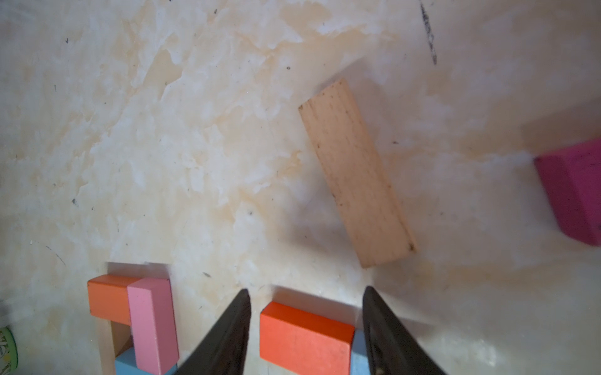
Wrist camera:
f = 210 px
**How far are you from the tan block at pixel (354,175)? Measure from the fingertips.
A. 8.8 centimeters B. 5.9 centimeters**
B

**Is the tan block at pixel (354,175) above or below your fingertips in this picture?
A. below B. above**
B

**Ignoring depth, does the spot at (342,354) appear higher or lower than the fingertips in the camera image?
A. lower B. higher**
A

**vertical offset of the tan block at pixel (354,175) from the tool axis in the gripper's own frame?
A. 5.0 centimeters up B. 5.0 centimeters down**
A

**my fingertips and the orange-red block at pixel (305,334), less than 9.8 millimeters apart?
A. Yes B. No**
B

